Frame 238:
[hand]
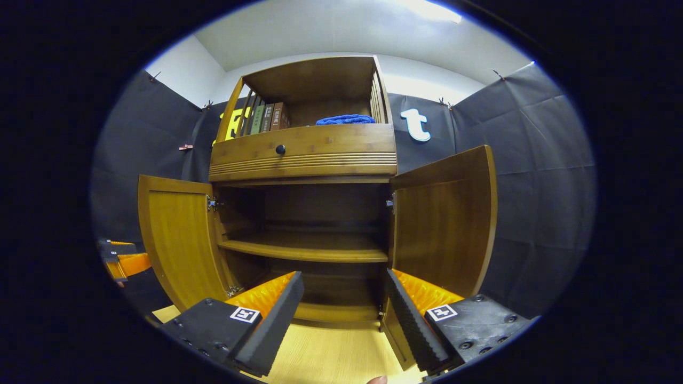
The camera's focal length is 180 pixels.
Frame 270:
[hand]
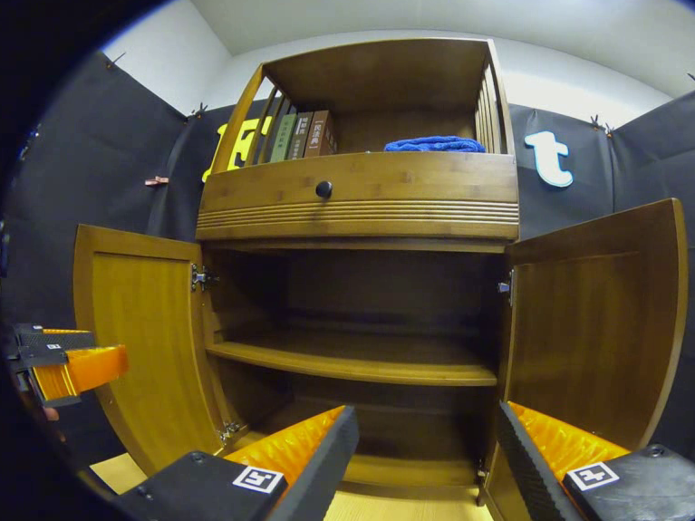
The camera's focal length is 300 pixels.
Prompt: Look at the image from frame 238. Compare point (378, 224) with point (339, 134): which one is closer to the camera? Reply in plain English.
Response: Of point (378, 224) and point (339, 134), the one in front from the camera's view is point (339, 134).

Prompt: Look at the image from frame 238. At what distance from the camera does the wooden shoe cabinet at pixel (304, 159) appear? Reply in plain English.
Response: The photo places the wooden shoe cabinet at pixel (304, 159) at a depth of 0.418 metres.

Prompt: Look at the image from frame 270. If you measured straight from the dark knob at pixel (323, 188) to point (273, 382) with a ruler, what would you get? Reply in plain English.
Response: Taking depth into account, the dark knob at pixel (323, 188) and point (273, 382) are 0.669 metres apart.

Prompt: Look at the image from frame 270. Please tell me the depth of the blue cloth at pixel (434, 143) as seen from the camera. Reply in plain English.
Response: The distance between the camera and the blue cloth at pixel (434, 143) comes out to 0.504 metres.

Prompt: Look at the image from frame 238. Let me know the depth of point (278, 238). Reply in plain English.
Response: The depth of point (278, 238) is 0.628 metres.

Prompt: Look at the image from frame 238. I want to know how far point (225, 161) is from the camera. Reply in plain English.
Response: From the lens, point (225, 161) is about 0.438 metres away.

